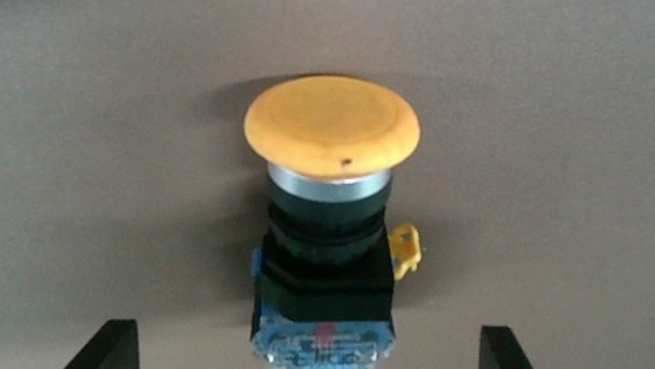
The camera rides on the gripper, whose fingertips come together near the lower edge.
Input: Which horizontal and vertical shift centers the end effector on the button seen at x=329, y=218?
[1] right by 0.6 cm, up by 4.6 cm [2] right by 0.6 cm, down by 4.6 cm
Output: [1]
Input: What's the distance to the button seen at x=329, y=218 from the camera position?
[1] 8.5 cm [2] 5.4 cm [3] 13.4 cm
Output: [3]
